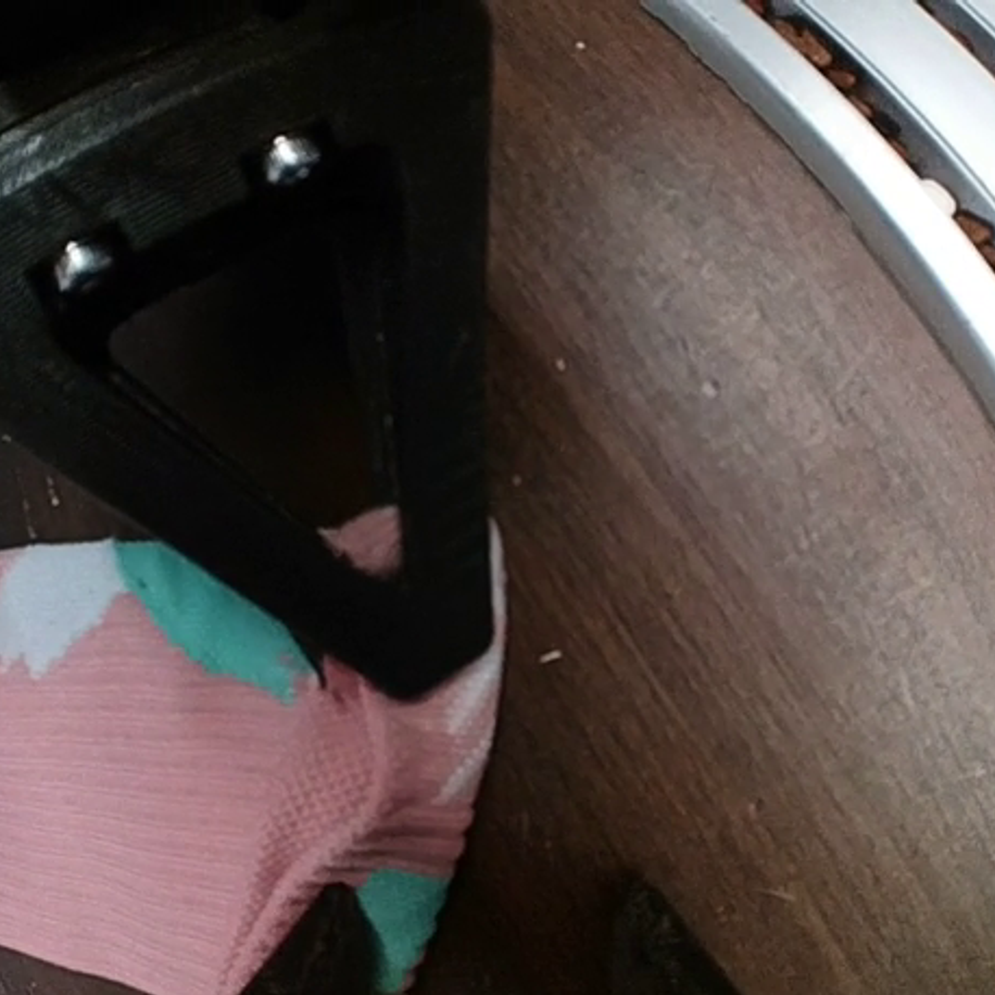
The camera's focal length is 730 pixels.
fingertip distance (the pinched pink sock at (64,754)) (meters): 0.084
